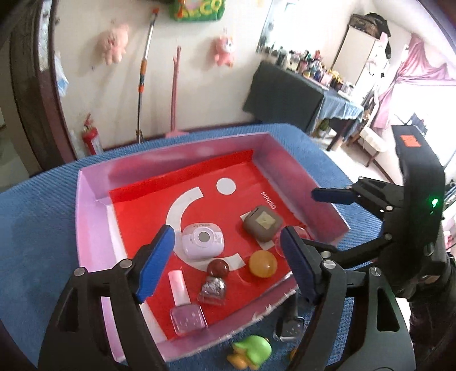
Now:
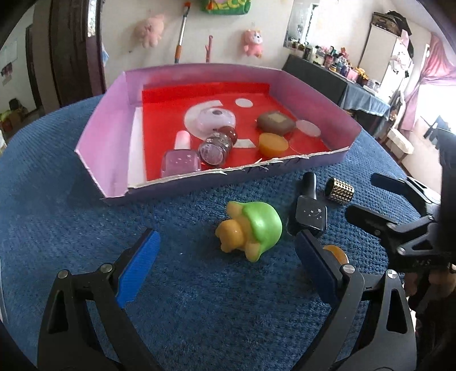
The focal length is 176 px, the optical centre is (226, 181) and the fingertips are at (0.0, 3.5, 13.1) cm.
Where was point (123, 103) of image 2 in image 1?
[93, 212]
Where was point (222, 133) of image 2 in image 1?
[216, 276]
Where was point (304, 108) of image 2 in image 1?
[290, 186]
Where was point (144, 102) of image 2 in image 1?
[114, 201]
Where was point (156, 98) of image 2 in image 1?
[127, 196]
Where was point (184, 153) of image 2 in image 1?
[188, 310]
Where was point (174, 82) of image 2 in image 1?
[144, 173]
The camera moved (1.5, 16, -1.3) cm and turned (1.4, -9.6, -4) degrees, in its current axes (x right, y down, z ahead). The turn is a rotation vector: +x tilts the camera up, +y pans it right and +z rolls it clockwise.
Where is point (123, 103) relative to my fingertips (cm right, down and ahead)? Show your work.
Match in image 1: (93, 212)
Lens distortion: too large to triangulate
Depth ≈ 22.2 cm
Right of the camera ≈ -16.1 cm
Down from the camera ≈ -12.3 cm
From the fingertips = (right, down, depth) - fingertips = (-16.1, -12.3, 22.2) - (0.0, 3.5, 13.1) = (-16.1, -15.8, 9.1) cm
Between the fingers? no
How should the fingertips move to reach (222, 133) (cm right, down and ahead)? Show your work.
Match in image 1: (216, 276)
Lens distortion: too large to triangulate
Depth ≈ 18.0 cm
Right of the camera = (x - centre x) * depth / focal length = (222 - 226) * 18.0 / 176 = -0.4 cm
Down from the camera = (y - centre y) * depth / focal length = (133 - 181) * 18.0 / 176 = -4.9 cm
From the fingertips = (right, down, depth) - fingertips = (-0.4, -4.9, 18.0) - (0.0, 3.5, 13.1) = (-0.4, -8.4, 4.9) cm
Between the fingers? no
